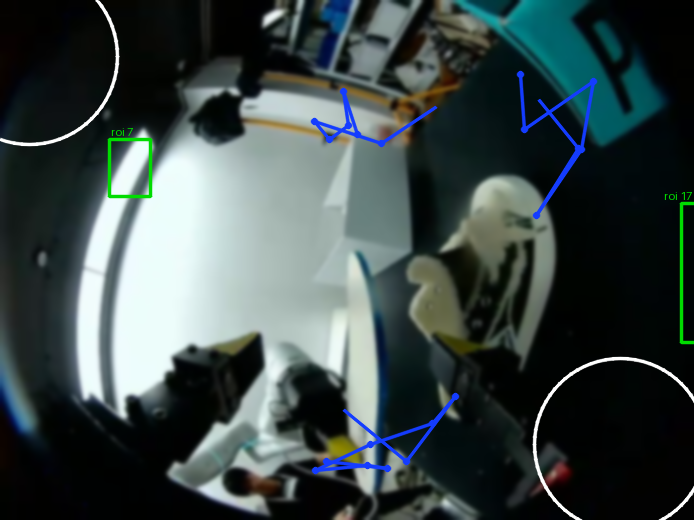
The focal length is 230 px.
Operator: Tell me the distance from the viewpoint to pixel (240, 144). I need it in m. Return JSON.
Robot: {"value_m": 1.62}
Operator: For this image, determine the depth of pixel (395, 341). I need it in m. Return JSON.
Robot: {"value_m": 0.43}
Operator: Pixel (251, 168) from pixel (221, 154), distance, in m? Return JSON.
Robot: {"value_m": 0.34}
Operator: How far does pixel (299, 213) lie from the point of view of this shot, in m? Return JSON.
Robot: {"value_m": 1.65}
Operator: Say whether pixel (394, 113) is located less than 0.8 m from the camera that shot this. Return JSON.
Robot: {"value": false}
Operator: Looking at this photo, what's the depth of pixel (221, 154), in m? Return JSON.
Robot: {"value_m": 1.58}
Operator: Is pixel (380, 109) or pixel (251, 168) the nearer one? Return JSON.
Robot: {"value": "pixel (251, 168)"}
